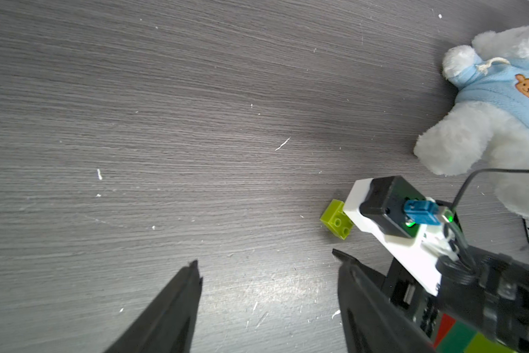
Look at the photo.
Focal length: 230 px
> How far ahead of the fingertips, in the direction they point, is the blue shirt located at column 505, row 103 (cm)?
23.8 cm
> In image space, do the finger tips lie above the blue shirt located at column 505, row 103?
no
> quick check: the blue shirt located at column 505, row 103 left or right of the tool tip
right
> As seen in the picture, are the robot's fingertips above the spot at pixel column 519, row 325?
yes
